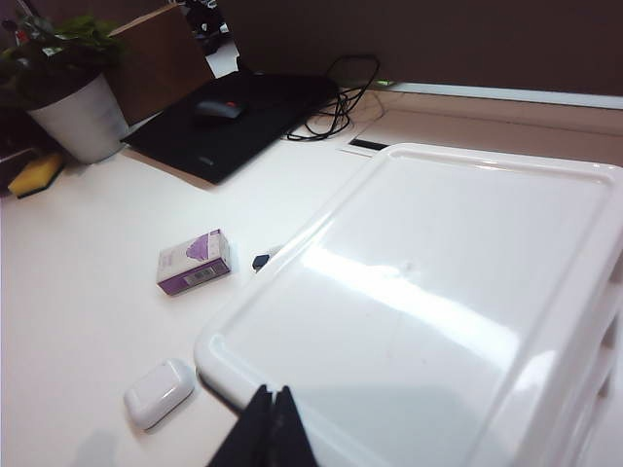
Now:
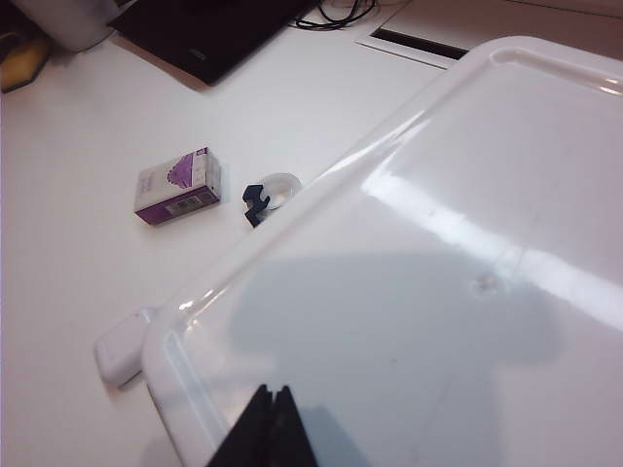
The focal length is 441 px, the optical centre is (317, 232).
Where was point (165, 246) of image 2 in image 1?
[183, 311]
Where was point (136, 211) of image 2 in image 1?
[159, 282]
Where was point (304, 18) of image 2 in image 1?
[293, 133]
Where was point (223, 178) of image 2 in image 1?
[232, 254]
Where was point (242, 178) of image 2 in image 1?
[249, 253]
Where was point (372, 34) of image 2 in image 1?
[349, 143]
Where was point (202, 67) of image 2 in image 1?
[210, 170]
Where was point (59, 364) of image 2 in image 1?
[87, 418]
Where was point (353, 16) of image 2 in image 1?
[333, 130]
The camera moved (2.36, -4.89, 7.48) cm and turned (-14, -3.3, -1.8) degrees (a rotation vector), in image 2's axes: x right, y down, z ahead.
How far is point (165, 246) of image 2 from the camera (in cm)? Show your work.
In image 1: (183, 311)
Lens distortion: small
Corrected for the turn = (183, 311) rotated by (14, 3.3, 1.8) degrees = (211, 198)
Shift in y = 198 - 246 = -48 px
Pixels from centre = 198 - 232 = -34 px
Depth = (focal length · move down - pixels from centre · move ahead) / shift = (441 · (-4.89) - (-34) · 7.48) / (-48) = (-2156.49 - (-254.32)) / (-48) = -1902.17 / (-48) = 39.6 cm
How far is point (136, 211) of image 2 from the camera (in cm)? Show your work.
In image 1: (159, 282)
Lens distortion: small
Corrected for the turn = (159, 282) rotated by (14, 3.3, 1.8) degrees = (187, 169)
Shift in x = 187 - 136 = 51 px
Pixels from centre = 187 - 317 = -130 px
Depth = (focal length · move right - pixels from centre · move ahead) / shift = (441 · 2.36 - (-130) · 7.48) / 51 = (1040.76 - (-972.4)) / 51 = 2013.16 / 51 = 39.5 cm
